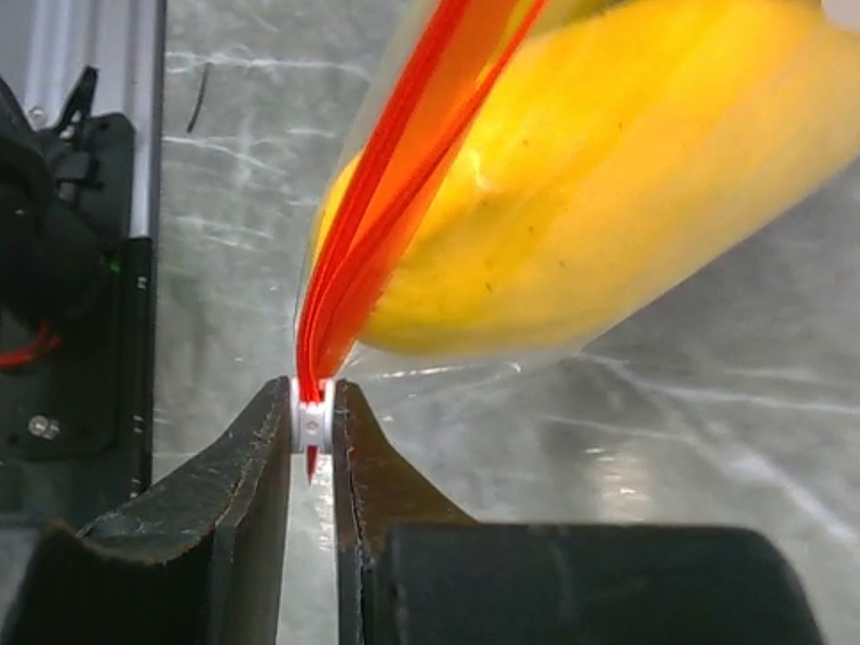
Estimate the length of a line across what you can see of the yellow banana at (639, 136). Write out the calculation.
True size ≈ 9.3 cm
Endpoints: (370, 320), (820, 14)
Size in the image = √((820 − 370)² + (320 − 14)²) = 544 px
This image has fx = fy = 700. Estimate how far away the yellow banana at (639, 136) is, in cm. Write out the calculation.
Distance = focal length × true size / size in the image = 700 × 9.3 / 544 = 12.0 cm
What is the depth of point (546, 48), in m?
0.124
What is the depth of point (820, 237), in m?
0.301
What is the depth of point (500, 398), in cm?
31.2
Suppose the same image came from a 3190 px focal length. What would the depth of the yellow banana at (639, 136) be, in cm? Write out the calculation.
Distance = focal length × true size / size in the image = 3190 × 9.3 / 544 = 54.5 cm
